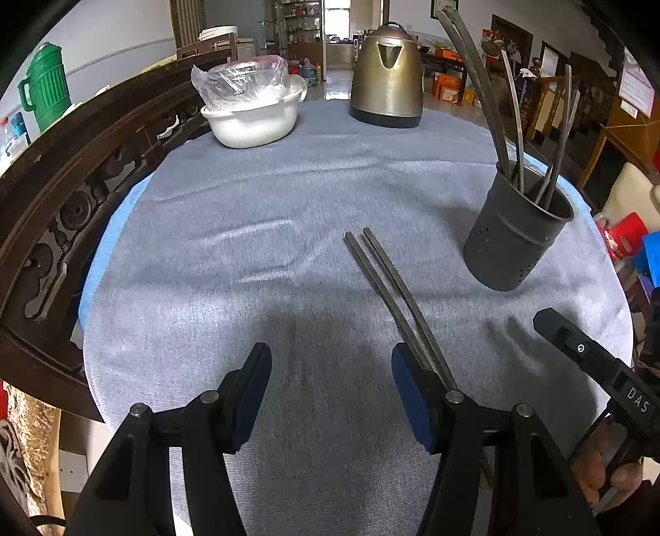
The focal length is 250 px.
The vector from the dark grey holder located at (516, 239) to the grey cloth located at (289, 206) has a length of 230mm.
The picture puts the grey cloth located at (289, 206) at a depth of 275mm.
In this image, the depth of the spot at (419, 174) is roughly 319mm.
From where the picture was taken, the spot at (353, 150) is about 359mm away.
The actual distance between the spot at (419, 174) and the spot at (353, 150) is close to 112mm.
